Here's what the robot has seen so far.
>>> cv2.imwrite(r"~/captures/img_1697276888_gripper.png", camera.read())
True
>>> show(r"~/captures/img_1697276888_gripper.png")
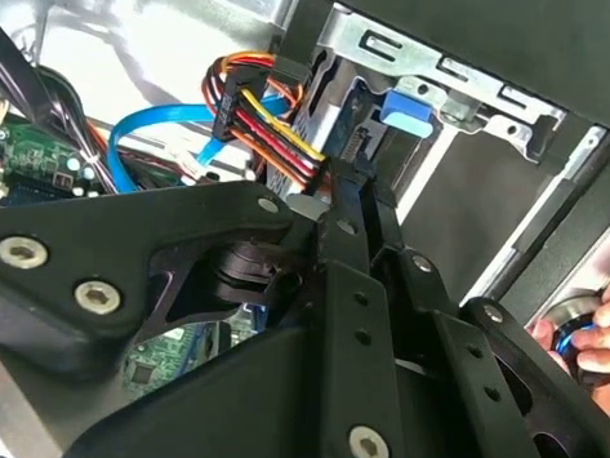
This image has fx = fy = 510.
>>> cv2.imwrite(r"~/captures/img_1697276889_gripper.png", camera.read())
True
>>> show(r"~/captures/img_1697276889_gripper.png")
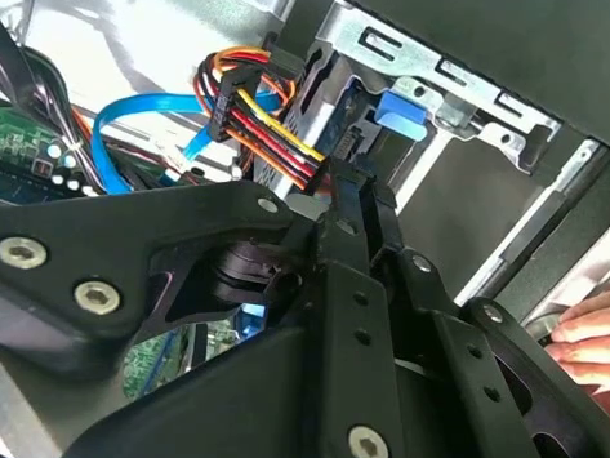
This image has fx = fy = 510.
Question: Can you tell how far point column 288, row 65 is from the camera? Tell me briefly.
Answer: Around 14.0 cm.

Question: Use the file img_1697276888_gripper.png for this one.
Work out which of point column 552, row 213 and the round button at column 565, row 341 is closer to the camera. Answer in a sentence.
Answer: Point column 552, row 213 is the nearer one.

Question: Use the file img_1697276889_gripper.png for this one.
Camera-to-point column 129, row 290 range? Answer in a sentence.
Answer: I'd estimate 7.4 cm.

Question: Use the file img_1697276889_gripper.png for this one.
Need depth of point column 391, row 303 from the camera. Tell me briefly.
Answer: Depth: 11.8 cm.

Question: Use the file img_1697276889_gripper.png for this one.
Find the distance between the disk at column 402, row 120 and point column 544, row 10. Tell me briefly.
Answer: Looks like 4.9 cm.

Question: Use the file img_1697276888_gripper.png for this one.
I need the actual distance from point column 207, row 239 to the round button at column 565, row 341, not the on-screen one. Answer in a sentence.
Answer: I'd say 42.1 cm.

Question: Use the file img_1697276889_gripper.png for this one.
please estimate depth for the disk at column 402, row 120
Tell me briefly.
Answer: 16.0 cm or so.

